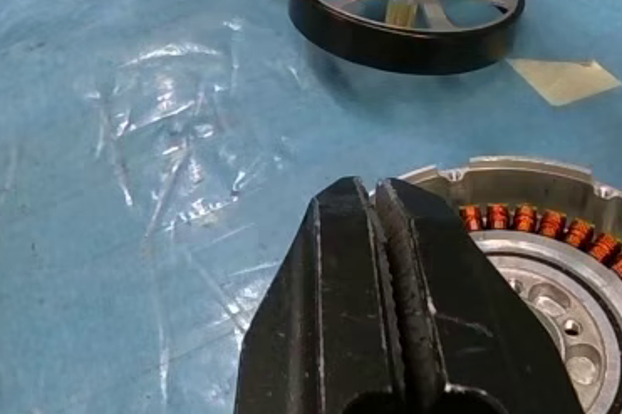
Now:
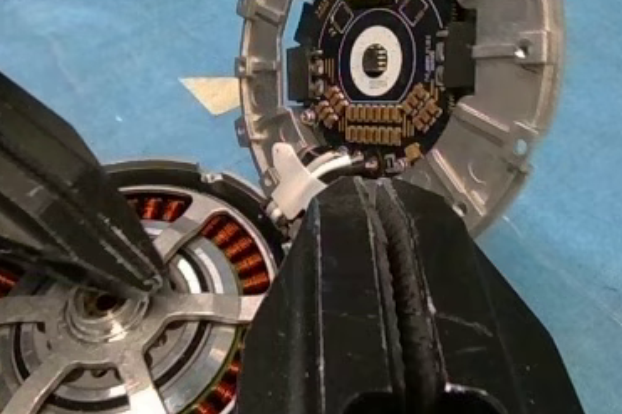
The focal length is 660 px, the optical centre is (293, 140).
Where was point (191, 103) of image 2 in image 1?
[524, 89]
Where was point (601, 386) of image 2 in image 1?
out of view
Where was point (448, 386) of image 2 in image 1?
on the gripper
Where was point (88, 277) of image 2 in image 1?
hidden
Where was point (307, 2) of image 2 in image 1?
out of view
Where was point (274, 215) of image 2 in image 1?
out of view
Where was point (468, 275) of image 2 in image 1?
on the gripper
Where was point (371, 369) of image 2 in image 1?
on the gripper
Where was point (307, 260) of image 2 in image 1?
on the gripper
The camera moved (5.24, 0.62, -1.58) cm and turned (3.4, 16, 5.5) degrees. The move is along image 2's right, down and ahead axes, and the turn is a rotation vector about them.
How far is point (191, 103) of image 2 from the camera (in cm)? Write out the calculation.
In image 1: (524, 89)
Lens distortion: small
Corrected for the turn = (524, 89) rotated by (-3.4, -16, -5.5) degrees = (327, 118)
Parallax in x = 327 - 191 = 136 px
Pixels from centre = 327 - 293 = 34 px
Depth = (focal length · move right - pixels from centre · move ahead) / parallax = (660 · 5.24 - 34 · (-1.58)) / 136 = (3458.4 - (-53.72)) / 136 = 3512.12 / 136 = 25.8 cm
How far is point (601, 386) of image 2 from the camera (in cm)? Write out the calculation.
In image 1: out of view, so can't triangulate
Estimated depth ≈ 16.5 cm
